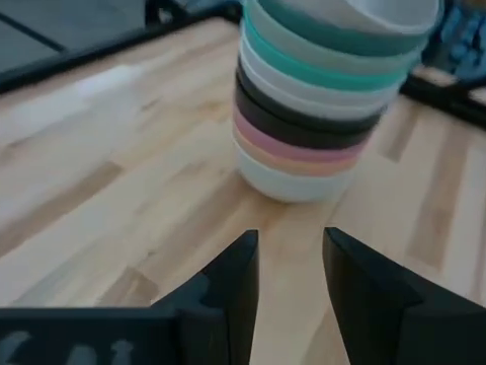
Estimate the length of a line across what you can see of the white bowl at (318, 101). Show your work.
True size ≈ 12.3 cm
Edge pixels: (242, 66), (382, 108)
Size in the image = √((382 - 242)² + (108 - 66)²) = 146 px
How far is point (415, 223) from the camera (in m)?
0.401
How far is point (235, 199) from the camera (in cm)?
37.9
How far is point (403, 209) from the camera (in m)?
0.416
